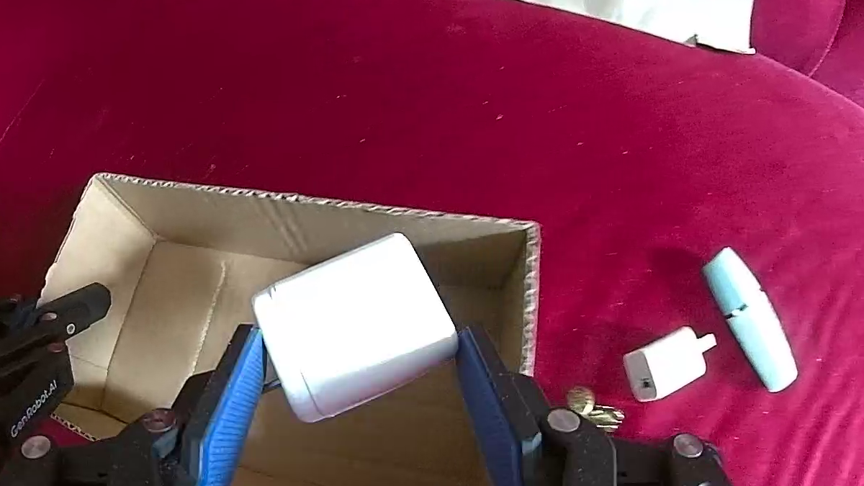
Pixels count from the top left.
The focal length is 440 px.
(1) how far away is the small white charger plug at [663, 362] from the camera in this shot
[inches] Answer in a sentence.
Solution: The small white charger plug at [663, 362] appears at a camera distance of 6.5 in.
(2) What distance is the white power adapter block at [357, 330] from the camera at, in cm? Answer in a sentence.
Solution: The white power adapter block at [357, 330] sits 11.5 cm from the camera.
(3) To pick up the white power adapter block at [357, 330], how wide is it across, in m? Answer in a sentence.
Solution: The breadth of the white power adapter block at [357, 330] is about 0.049 m.
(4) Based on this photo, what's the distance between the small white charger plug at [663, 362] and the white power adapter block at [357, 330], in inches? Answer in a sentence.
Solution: A string stretched from the small white charger plug at [663, 362] to the white power adapter block at [357, 330] would measure 6.1 in.
